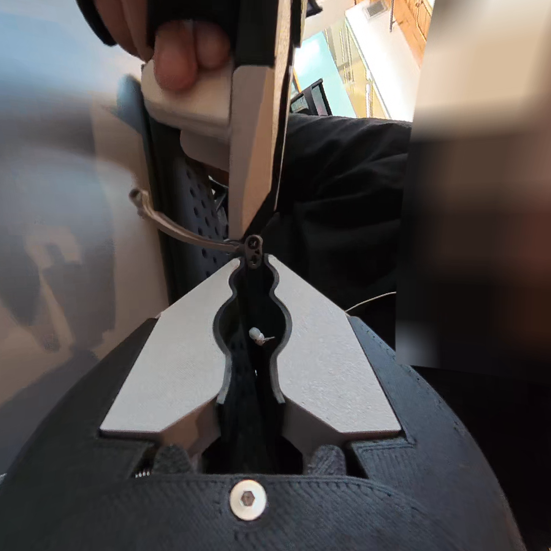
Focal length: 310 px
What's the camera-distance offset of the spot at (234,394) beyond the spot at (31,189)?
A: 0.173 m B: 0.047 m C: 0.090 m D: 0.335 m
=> C: 0.090 m
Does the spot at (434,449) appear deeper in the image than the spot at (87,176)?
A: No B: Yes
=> A: No
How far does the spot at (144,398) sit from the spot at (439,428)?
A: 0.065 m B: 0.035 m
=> A: 0.065 m
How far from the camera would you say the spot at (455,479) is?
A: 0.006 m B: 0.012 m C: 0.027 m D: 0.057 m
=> D: 0.057 m
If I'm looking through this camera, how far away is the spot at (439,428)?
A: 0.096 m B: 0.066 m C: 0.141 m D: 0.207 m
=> B: 0.066 m
